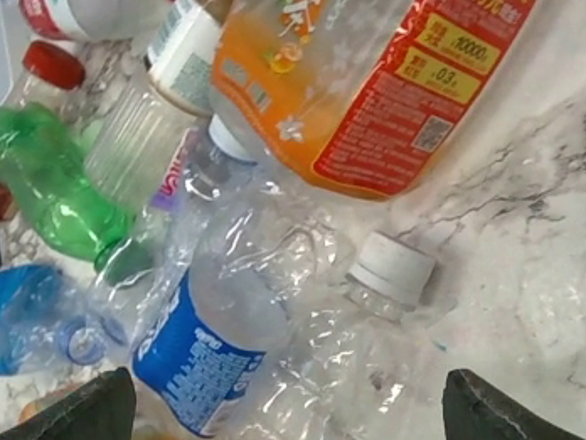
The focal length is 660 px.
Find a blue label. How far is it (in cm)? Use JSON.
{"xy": [184, 363], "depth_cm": 33.1}
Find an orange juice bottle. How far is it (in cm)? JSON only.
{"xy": [376, 19], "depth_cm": 22.3}
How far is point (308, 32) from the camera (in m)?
0.247
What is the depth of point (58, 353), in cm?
47.0
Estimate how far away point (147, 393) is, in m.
0.370
